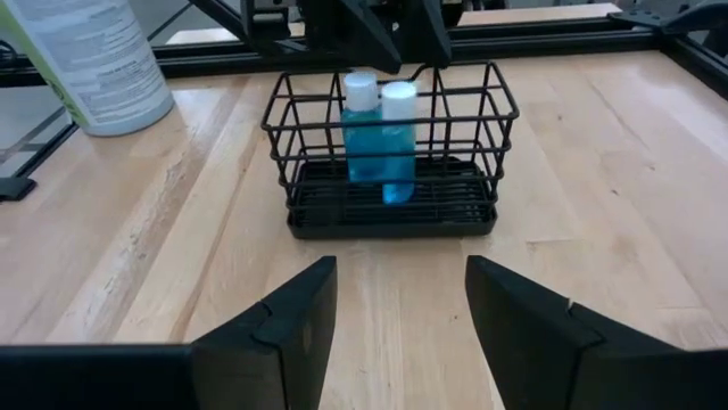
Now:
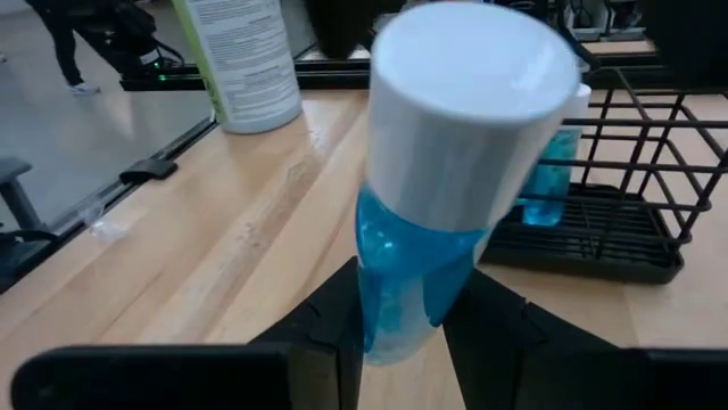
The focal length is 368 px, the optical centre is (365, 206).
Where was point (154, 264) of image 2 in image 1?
[28, 296]
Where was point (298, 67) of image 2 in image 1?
[159, 54]
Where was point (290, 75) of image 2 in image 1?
[152, 68]
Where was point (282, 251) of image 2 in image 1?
[170, 257]
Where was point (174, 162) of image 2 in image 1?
[30, 178]
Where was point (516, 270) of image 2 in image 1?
[382, 240]
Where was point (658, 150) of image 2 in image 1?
[479, 126]
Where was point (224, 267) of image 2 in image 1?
[111, 284]
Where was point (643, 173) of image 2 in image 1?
[480, 140]
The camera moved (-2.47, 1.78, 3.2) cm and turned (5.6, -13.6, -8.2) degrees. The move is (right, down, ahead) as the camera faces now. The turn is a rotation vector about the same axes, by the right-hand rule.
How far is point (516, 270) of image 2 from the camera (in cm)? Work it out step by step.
Same point in image 1: (382, 240)
Lens distortion: small
Corrected for the turn = (382, 240) rotated by (-5.6, 13.6, 8.2) degrees = (465, 288)
Parallax in x = 465 − 516 = -51 px
Pixels from centre = 465 − 365 = 100 px
Depth = (focal length × move right − pixels from centre × move ahead) ÷ parallax = (368 × (-2.47) − 100 × 3.2) ÷ (-51) = (-908.96 − 320) ÷ (-51) = -1228.96 ÷ (-51) = 24.1 cm
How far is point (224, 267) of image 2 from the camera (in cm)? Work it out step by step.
Same point in image 1: (111, 284)
Lens distortion: small
Corrected for the turn = (111, 284) rotated by (-5.6, 13.6, 8.2) degrees = (210, 283)
Parallax in y = 283 − 267 = 16 px
Pixels from centre = 283 − 206 = 77 px
Depth = (focal length × move down − pixels from centre × move ahead) ÷ parallax = (368 × 1.78 − 77 × 3.2) ÷ 16 = (655.04 − 246.4) ÷ 16 = 408.64 ÷ 16 = 25.5 cm
